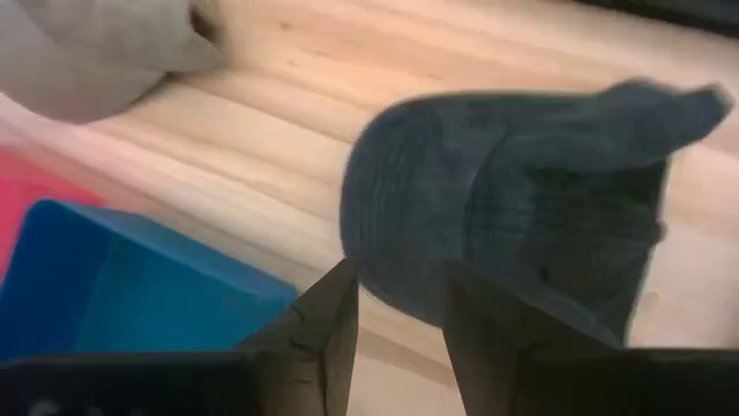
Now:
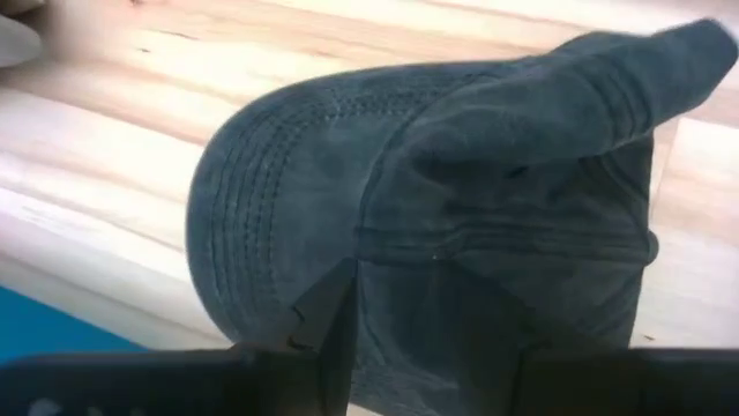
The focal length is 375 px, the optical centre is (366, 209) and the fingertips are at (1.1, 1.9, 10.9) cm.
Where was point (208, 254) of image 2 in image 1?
[356, 217]
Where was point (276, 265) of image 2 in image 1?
[407, 227]
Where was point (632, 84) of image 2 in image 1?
[658, 128]
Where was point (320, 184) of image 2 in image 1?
[441, 175]
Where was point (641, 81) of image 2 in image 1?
[666, 126]
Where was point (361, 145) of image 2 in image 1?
[470, 151]
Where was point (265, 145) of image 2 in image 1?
[399, 145]
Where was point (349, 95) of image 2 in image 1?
[455, 112]
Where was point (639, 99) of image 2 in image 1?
[663, 137]
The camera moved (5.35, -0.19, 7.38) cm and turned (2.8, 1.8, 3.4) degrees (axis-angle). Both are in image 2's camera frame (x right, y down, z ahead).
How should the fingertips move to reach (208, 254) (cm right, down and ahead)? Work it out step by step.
Same point in image 1: (356, 217)
Lens distortion: small
With the camera's turn undone = (356, 217) rotated by (-2.8, -1.8, -3.4) degrees = (345, 236)
Disparity in x = 345 - 208 = 137 px
Pixels from centre = 345 - 366 = -21 px
Depth = (focal length * move right - pixels from centre * move ahead) / disparity = (375 * 5.35 - (-21) * 7.38) / 137 = (2006.25 - (-154.98)) / 137 = 2161.23 / 137 = 15.8 cm
Right of the camera = (x - centre x) * depth / focal length = (208 - 366) * 15.8 / 375 = -6.7 cm
Down from the camera = (y - centre y) * depth / focal length = (254 - 209) * 15.8 / 375 = 1.9 cm
From the fingertips = (right, down, depth) - fingertips = (-6.7, 1.9, 15.8) - (1.1, 1.9, 10.9) = (-7.8, 0.0, 4.9) cm
Between the fingers? no
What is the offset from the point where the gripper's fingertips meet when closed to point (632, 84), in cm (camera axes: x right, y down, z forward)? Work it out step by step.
Same point in image 1: (658, 128)
Lens distortion: small
With the camera's turn undone = (658, 128) rotated by (-2.8, -1.8, -3.4) degrees = (632, 132)
Disparity in y = 132 - 84 = 48 px
Pixels from centre = 132 - 209 = -77 px
Depth = (focal length * move down - pixels from centre * move ahead) / disparity = (375 * (-0.19) - (-77) * 7.38) / 48 = (-71.25 - (-568.26)) / 48 = 497.01 / 48 = 10.4 cm
Right of the camera = (x - centre x) * depth / focal length = (632 - 366) * 10.4 / 375 = 7.4 cm
Down from the camera = (y - centre y) * depth / focal length = (84 - 209) * 10.4 / 375 = -3.5 cm
From the fingertips = (right, down, depth) - fingertips = (7.4, -3.5, 10.4) - (1.1, 1.9, 10.9) = (6.3, -5.4, -0.5) cm
Between the fingers? no
